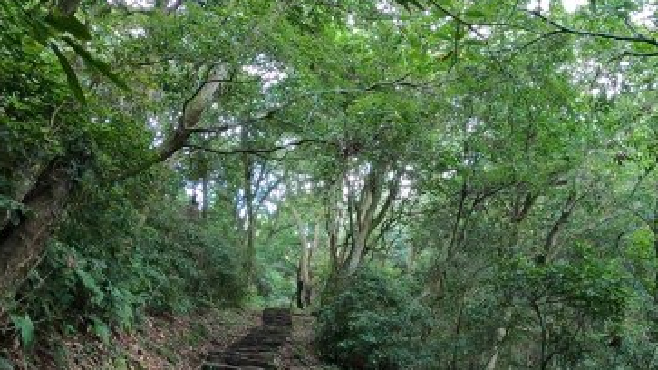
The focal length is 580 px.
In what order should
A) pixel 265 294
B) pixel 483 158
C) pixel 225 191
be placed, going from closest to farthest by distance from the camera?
pixel 483 158 → pixel 225 191 → pixel 265 294

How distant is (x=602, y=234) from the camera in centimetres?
1106

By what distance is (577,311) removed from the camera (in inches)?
330

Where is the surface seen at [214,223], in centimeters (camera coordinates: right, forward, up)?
(-277, 1478, -97)

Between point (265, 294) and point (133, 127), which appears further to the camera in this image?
point (265, 294)

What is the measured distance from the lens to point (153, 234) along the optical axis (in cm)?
860

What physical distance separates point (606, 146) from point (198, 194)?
1020cm

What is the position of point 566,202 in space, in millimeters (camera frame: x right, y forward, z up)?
(4646, 10967, -336)

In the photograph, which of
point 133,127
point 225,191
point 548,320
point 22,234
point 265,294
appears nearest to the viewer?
point 22,234

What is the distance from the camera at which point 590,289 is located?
25.3ft

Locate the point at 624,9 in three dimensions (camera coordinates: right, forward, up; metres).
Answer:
(2.79, 5.27, 1.66)

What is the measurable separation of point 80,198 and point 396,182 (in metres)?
11.0

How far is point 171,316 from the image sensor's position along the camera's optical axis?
382 inches

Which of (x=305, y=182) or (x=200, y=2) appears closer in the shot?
(x=200, y=2)

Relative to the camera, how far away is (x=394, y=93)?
6.88 m

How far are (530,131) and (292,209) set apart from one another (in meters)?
12.4

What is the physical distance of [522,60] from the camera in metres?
8.01

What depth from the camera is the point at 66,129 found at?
4.67 meters

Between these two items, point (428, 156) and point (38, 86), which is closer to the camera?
point (38, 86)

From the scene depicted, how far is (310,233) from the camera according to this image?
23611 mm

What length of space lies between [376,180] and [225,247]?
426cm

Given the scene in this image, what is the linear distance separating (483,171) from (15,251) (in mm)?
8036

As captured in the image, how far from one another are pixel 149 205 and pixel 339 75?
305cm
